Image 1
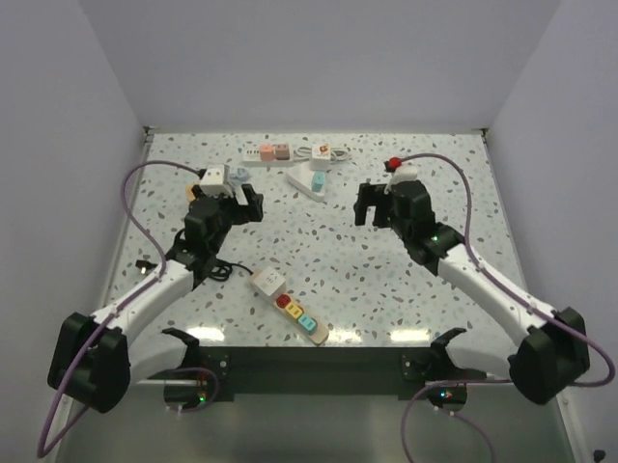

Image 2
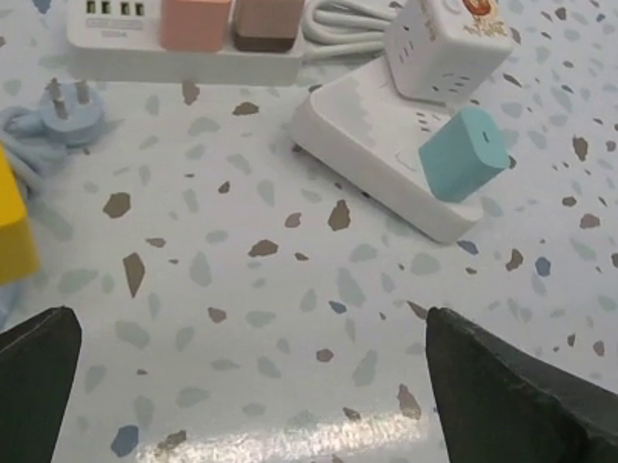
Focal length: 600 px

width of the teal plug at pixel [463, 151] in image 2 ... 0.053 m
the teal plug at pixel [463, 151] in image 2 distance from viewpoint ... 0.352 m
